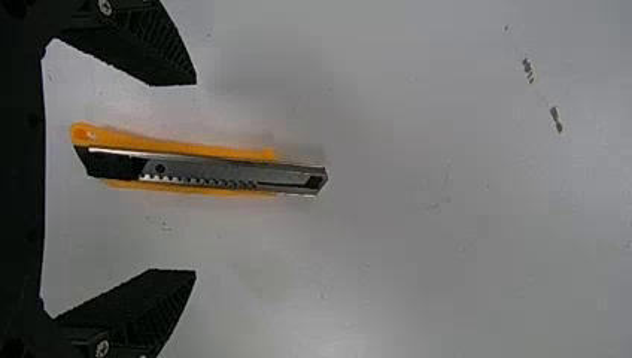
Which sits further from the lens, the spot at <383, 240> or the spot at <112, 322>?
The spot at <383, 240>.

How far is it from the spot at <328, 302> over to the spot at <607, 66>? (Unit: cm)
23.2 centimeters.

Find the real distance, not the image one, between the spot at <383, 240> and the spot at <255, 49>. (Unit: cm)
14.7 centimeters.

